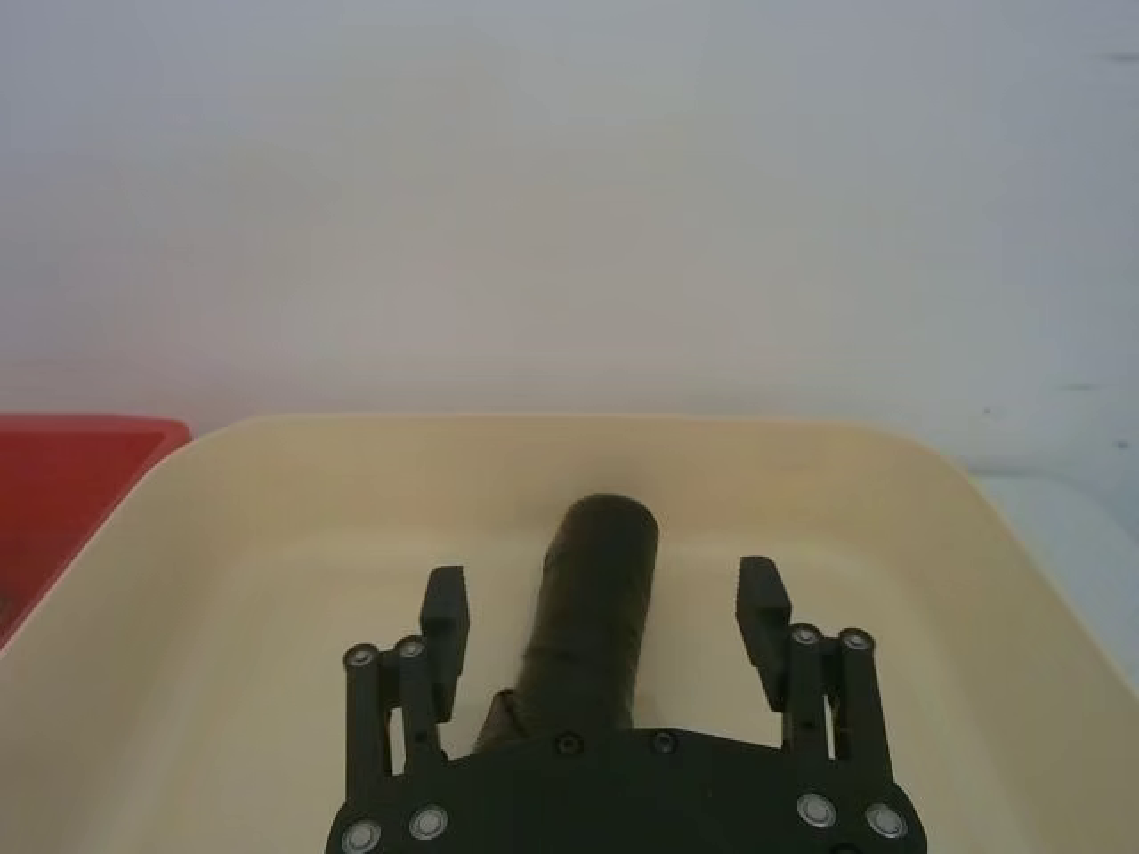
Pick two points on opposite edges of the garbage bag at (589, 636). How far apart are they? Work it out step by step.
Physical span ≈ 4.3 cm
Opposite edges: (534, 616), (639, 655)
Apparent span = √((639 - 534)² + (655 - 616)²) = 112 px
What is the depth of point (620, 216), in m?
0.338
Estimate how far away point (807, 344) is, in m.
0.377
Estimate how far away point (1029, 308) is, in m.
0.368
